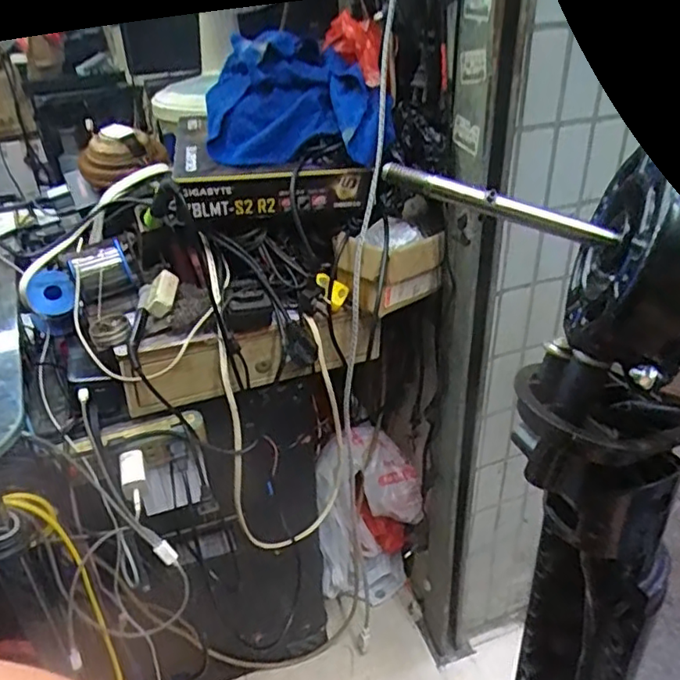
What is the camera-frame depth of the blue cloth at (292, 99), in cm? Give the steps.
Edges: (206, 99), (379, 99)
Actual size parallel to the image plane ≈ 19.3 cm
Size in pixels = 379 − 206 = 173 px
Focal length ≈ 610 px
Depth = focal length × actual size ÷ size in pixels = 610 × 19.3 ÷ 173 = 68.1 cm
